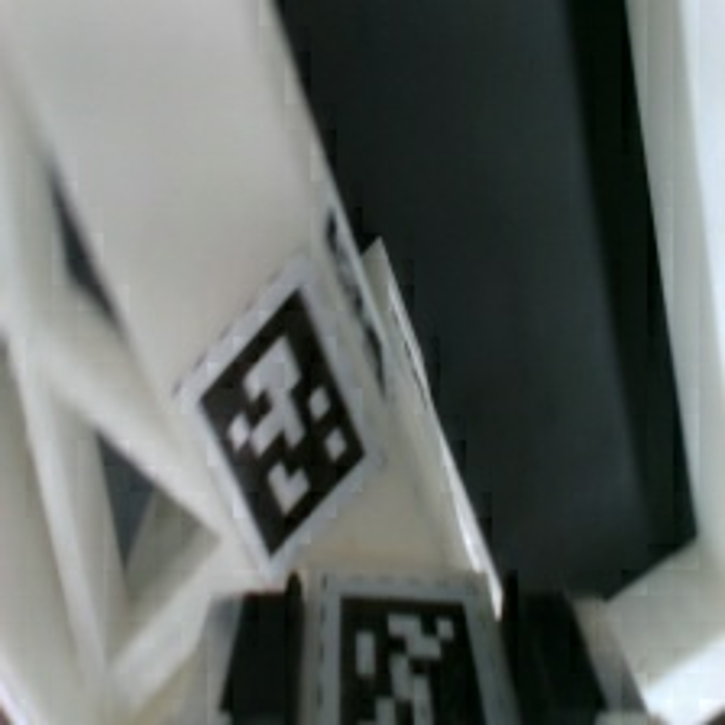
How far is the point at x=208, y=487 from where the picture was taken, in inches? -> 3.4 inches
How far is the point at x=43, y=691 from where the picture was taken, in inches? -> 3.8 inches
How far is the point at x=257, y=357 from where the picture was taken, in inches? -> 3.1 inches
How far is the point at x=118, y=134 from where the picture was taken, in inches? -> 2.9 inches
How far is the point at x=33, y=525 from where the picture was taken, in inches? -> 3.7 inches
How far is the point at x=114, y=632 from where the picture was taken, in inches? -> 3.8 inches
